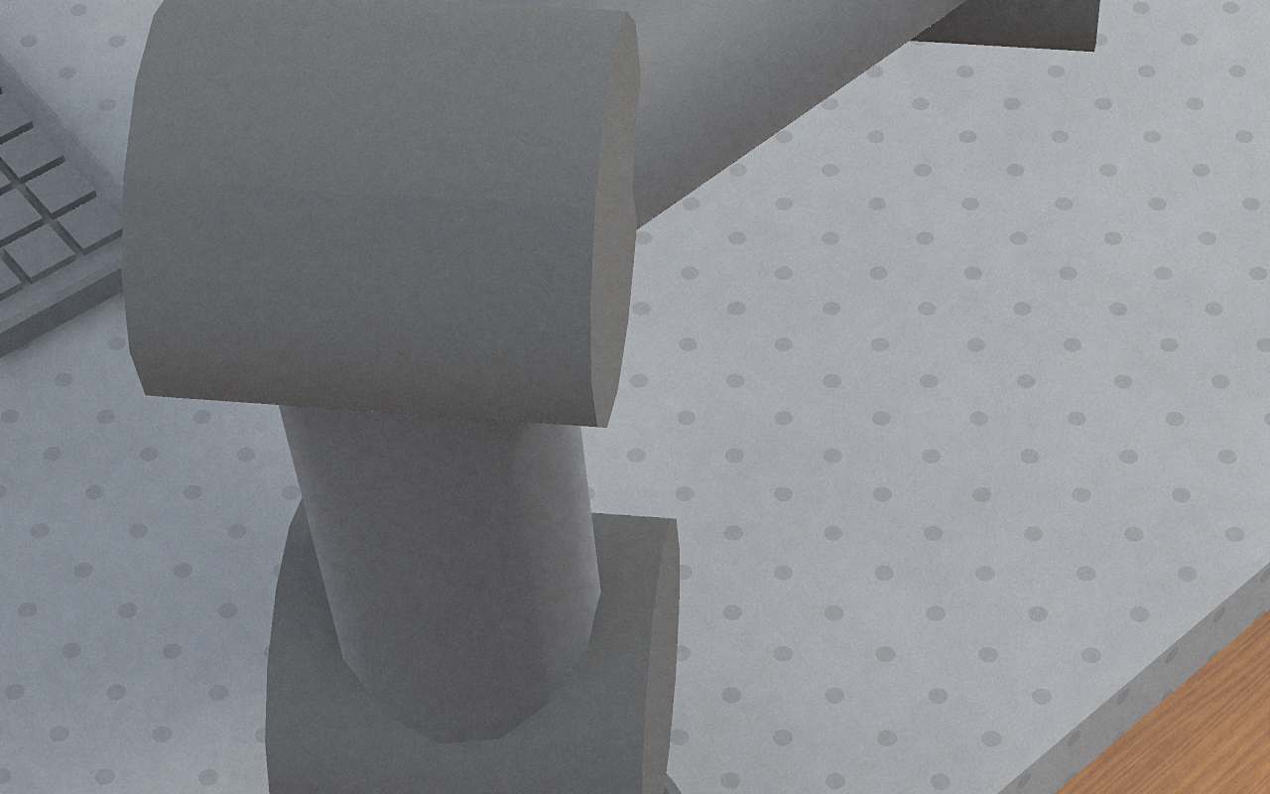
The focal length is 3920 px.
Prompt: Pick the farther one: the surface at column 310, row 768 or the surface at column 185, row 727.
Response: The surface at column 185, row 727.

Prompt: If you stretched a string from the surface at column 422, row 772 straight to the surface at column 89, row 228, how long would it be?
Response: Approx. 331 millimeters.

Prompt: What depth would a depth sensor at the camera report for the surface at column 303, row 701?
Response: Approx. 924 millimeters.

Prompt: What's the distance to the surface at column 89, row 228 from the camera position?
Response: Approx. 1204 millimeters.

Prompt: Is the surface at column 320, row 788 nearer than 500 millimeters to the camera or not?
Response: No.

